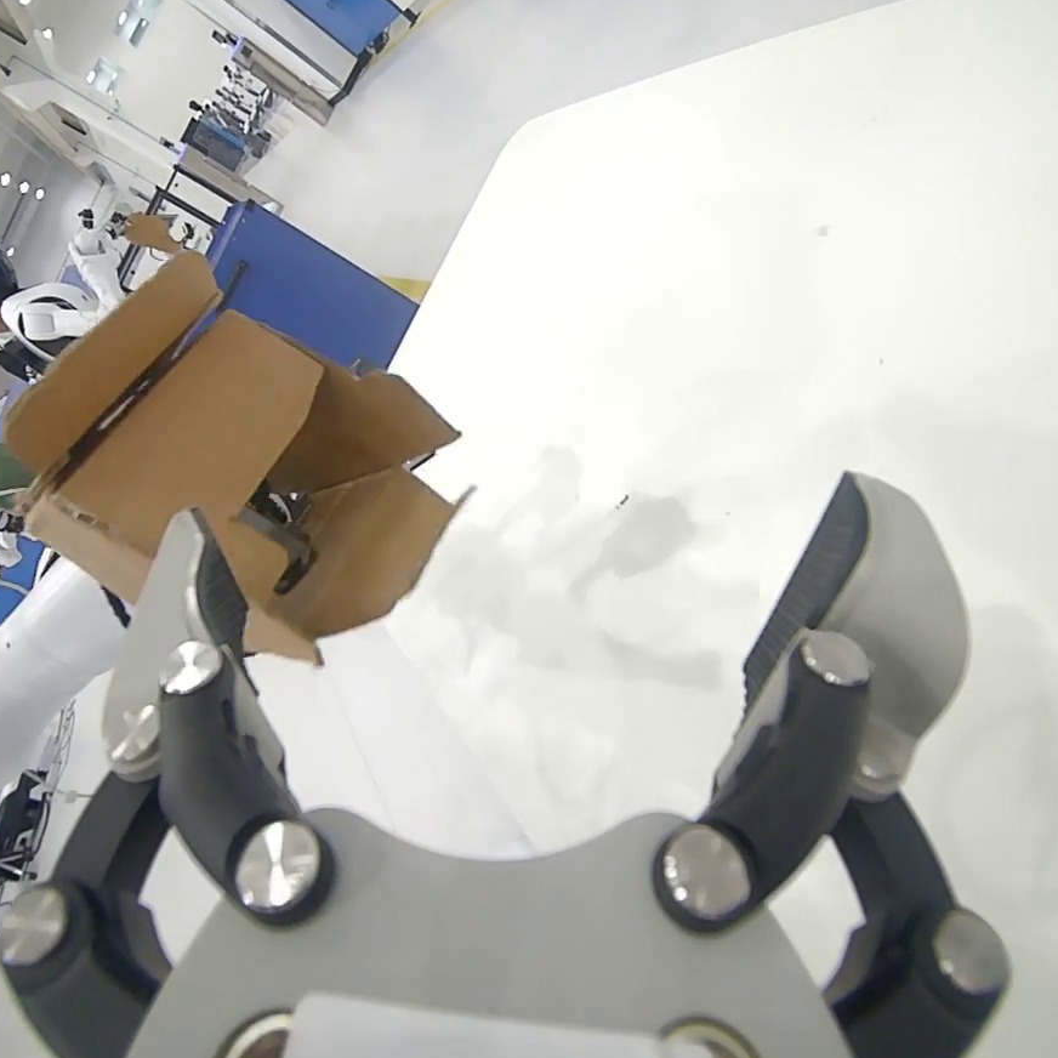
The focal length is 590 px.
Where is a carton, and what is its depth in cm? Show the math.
Position in the image: (158, 415)
Edges: (56, 361), (414, 583)
Apparent size = √((414 − 56)² + (583 − 361)²) = 421 px
Physical size ≈ 12.2 cm
Distance from the camera = focal length × physical size ÷ apparent size = 590 × 12.2 ÷ 421 = 17.1 cm
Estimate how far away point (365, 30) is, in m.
4.716
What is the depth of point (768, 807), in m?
0.060
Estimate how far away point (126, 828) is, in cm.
7.1
